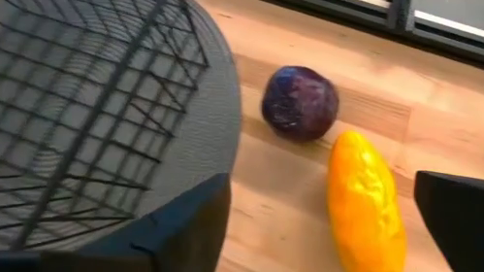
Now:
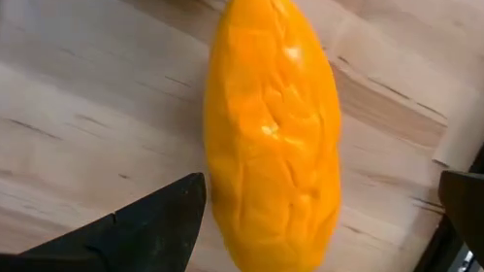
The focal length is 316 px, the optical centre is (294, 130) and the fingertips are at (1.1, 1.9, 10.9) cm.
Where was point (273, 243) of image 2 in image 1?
[369, 242]
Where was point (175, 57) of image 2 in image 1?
[310, 173]
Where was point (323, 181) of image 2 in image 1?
[390, 214]
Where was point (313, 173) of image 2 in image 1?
[383, 209]
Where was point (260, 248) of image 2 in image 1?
[363, 246]
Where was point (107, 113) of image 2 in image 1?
[275, 203]
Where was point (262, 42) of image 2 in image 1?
[354, 152]
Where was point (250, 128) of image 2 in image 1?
[351, 186]
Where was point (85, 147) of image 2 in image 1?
[264, 221]
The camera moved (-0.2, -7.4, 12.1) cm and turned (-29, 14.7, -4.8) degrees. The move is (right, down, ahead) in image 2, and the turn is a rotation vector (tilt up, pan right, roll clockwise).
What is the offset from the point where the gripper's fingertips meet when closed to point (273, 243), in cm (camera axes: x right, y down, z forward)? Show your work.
Same point in image 1: (369, 242)
Lens distortion: small
Corrected for the turn = (369, 242) rotated by (29, -14.7, 4.8) degrees = (281, 78)
Parallax in y = 78 − 243 = -165 px
Pixels from centre = 78 − 130 = -52 px
Depth = (focal length × move down − pixels from centre × move ahead) ÷ parallax = (316 × (-7.4) − (-52) × 12.1) ÷ (-165) = (-2338.4 − (-629.2)) ÷ (-165) = -1709.2 ÷ (-165) = 10.4 cm
Right of the camera = (x − centre x) × depth ÷ focal length = (273 − 294) × 10.4 ÷ 316 = -0.7 cm
Down from the camera = (y − centre y) × depth ÷ focal length = (243 − 130) × 10.4 ÷ 316 = 3.7 cm
From the fingertips = (right, down, depth) − fingertips = (-0.7, 3.7, 10.4) − (1.1, 1.9, 10.9) = (-1.8, 1.8, -0.5) cm
Between the fingers? maybe
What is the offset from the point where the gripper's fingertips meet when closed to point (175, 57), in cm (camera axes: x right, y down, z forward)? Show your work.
Same point in image 1: (310, 173)
Lens distortion: small
Corrected for the turn = (310, 173) rotated by (29, -14.7, 4.8) degrees = (228, 3)
Parallax in y = 3 − 57 = -54 px
Pixels from centre = 3 − 130 = -127 px
Depth = (focal length × move down − pixels from centre × move ahead) ÷ parallax = (316 × (-7.4) − (-127) × 12.1) ÷ (-54) = (-2338.4 − (-1536.7)) ÷ (-54) = -801.7 ÷ (-54) = 14.8 cm
Right of the camera = (x − centre x) × depth ÷ focal length = (175 − 294) × 14.8 ÷ 316 = -5.6 cm
Down from the camera = (y − centre y) × depth ÷ focal length = (57 − 130) × 14.8 ÷ 316 = -3.4 cm
From the fingertips = (right, down, depth) − fingertips = (-5.6, -3.4, 14.8) − (1.1, 1.9, 10.9) = (-6.7, -5.3, 3.9) cm
Between the fingers? no
